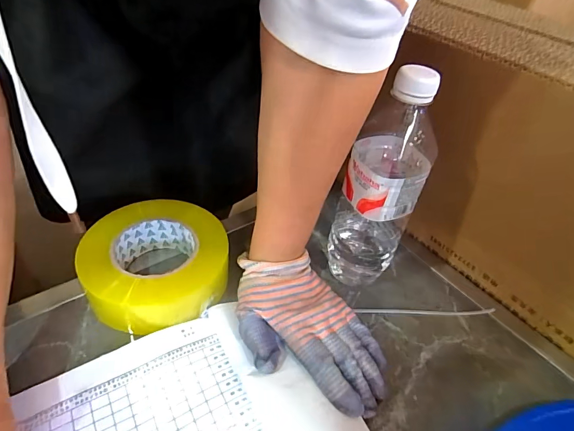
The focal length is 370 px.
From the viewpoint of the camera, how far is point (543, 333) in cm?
38.7

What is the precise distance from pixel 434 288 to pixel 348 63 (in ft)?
0.975

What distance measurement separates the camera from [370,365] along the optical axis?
321 millimetres

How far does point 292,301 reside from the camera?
0.336 m

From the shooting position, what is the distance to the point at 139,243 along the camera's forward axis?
0.399 meters

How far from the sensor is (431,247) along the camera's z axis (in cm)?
46.1

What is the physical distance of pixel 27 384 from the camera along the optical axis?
0.297 metres

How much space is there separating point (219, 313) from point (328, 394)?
0.400ft

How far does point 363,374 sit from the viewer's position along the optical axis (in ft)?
1.028

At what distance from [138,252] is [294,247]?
176 mm

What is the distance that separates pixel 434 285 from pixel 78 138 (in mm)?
484

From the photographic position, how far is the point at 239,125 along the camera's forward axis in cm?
61.8

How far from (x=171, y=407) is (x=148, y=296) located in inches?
3.60

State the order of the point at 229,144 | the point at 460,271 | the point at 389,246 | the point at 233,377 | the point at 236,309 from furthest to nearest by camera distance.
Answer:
1. the point at 229,144
2. the point at 460,271
3. the point at 389,246
4. the point at 236,309
5. the point at 233,377

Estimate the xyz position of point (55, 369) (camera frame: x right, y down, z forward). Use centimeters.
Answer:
(-19.4, 12.9, 31.0)

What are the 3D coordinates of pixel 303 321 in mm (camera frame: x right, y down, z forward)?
(15, 93, 324)

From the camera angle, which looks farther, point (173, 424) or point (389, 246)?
point (389, 246)

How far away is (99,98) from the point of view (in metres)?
0.486

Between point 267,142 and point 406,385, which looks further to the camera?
point 406,385

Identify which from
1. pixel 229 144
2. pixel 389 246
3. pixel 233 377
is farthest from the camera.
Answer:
pixel 229 144

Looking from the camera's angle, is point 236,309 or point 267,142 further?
point 236,309

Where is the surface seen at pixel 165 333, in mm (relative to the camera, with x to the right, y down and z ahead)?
(-109, 107, 333)

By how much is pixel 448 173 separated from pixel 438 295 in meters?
0.136
